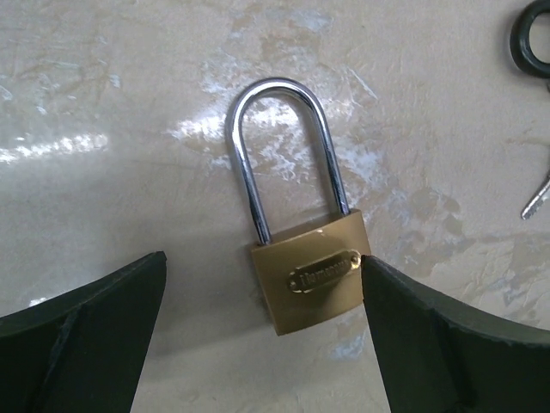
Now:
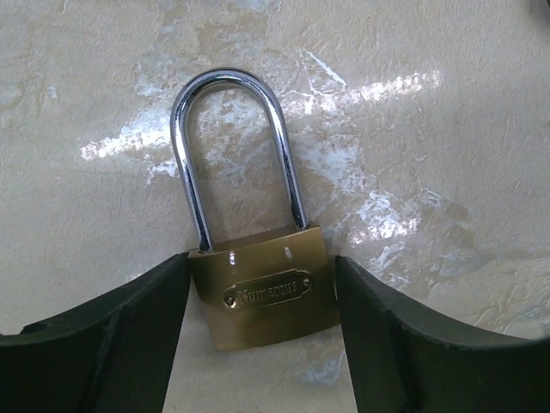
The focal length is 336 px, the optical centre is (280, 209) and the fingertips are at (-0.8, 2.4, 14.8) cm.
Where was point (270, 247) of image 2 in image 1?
[323, 232]
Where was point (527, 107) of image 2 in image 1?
[496, 128]
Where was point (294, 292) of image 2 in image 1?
[345, 270]
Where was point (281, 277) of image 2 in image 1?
[335, 257]
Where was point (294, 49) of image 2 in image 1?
[340, 66]
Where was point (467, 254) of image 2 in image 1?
[457, 239]
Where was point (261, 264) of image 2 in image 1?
[316, 248]
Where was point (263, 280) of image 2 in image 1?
[320, 261]
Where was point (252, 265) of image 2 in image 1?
[309, 250]
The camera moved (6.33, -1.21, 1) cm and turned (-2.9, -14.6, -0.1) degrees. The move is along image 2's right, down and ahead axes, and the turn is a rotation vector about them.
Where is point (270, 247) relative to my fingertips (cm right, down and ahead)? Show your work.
In image 1: (323, 232)
Lens distortion: small
With the camera's turn undone = (323, 232) rotated by (2.9, 14.6, 0.1) degrees = (415, 216)
Shift in x = 415 - 270 = 145 px
Pixels from centre = 415 - 280 = 135 px
Depth = (focal length × move right - pixels from centre × move ahead) / shift = (336 × 6.33 - 135 × 1) / 145 = (2126.88 - 135) / 145 = 1991.88 / 145 = 13.7 cm
Right of the camera = (x - centre x) × depth / focal length = (270 - 280) × 13.7 / 336 = -0.4 cm
Down from the camera = (y - centre y) × depth / focal length = (247 - 209) × 13.7 / 336 = 1.5 cm
Offset = (right, down, depth) - fingertips = (-0.4, 1.5, 13.7) - (-0.8, 2.4, 14.8) = (0.4, -0.9, -1.1) cm
Between the fingers? maybe
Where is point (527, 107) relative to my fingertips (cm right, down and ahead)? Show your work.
In image 1: (496, 128)
Lens distortion: small
With the camera's turn undone = (496, 128) rotated by (2.9, 14.6, 0.1) degrees = (650, 88)
Shift in x = 650 - 527 = 123 px
Pixels from centre = 650 - 280 = 370 px
Depth = (focal length × move right - pixels from centre × move ahead) / shift = (336 × 6.33 - 370 × 1) / 123 = (2126.88 - 370) / 123 = 1756.88 / 123 = 14.3 cm
Right of the camera ≈ 10.7 cm
Down from the camera ≈ -4.4 cm
Offset = (right, down, depth) - fingertips = (10.7, -4.4, 14.3) - (-0.8, 2.4, 14.8) = (11.5, -6.8, -0.5) cm
Between the fingers? no
